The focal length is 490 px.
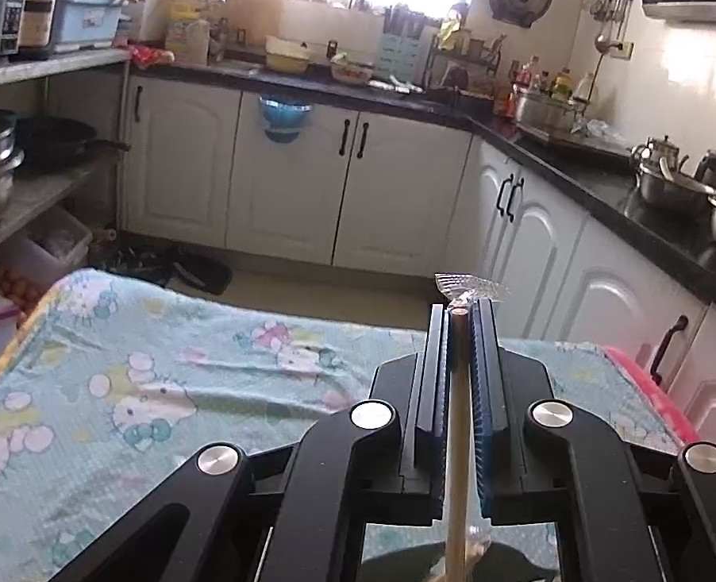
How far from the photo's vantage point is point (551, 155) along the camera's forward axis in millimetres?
1156

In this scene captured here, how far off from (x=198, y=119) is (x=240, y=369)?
1287mm

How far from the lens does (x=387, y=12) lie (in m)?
1.897

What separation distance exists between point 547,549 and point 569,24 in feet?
7.391

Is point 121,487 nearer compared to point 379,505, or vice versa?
point 379,505

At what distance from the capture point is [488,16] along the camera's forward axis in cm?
188.2

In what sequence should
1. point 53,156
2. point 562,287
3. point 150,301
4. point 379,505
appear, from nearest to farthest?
point 379,505 → point 150,301 → point 562,287 → point 53,156

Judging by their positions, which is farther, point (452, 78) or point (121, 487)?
point (452, 78)

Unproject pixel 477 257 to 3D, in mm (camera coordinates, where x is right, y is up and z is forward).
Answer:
(377, 103, 1518)

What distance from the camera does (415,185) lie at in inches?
66.89

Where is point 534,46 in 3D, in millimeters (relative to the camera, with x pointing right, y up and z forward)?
(782, 1105, 1920)

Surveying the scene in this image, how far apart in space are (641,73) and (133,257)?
6.573ft

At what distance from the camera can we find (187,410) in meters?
0.447

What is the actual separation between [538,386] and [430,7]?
2.242m

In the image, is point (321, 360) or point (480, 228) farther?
point (480, 228)

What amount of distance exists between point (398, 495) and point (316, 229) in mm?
1724

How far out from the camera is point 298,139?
1.594 metres

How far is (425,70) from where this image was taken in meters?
1.971

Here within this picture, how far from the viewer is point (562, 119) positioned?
4.828 feet

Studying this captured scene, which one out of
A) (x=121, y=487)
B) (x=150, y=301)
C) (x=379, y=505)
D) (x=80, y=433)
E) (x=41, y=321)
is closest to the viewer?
(x=379, y=505)

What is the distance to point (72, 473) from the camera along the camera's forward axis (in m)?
0.344

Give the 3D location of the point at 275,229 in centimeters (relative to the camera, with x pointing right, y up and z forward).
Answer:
(-30.4, 21.7, 176.3)

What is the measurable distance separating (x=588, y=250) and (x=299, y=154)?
1.051 metres
